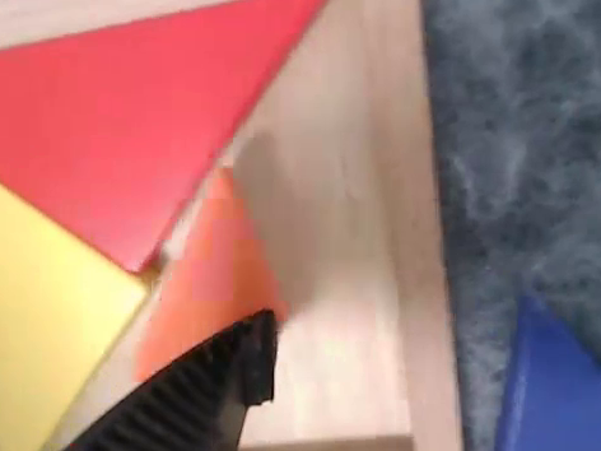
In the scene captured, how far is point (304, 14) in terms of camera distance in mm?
104

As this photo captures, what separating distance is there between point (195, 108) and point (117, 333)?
0.175 feet

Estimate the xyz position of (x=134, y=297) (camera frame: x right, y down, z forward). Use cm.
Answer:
(-3.6, 1.6, 12.4)

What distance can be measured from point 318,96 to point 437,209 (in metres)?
0.032

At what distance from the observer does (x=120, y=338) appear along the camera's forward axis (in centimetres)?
13.3

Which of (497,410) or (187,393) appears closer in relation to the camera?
(187,393)

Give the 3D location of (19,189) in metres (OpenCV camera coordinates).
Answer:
(-0.058, -0.007, 0.120)

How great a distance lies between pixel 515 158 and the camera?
11.1cm

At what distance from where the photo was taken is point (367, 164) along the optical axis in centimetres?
11.5

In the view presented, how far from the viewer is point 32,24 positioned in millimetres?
110

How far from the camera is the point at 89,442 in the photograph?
0.276 feet

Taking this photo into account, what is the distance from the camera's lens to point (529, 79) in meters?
0.107

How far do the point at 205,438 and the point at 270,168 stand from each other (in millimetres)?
53

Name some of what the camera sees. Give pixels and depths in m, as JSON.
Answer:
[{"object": "blue triangle", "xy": [574, 418], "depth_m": 0.119}, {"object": "yellow triangle", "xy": [0, 315], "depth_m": 0.131}, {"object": "red triangle", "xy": [103, 112], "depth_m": 0.113}]

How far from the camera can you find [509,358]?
124mm

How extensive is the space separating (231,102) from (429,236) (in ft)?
0.153

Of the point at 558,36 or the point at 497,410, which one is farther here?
the point at 497,410
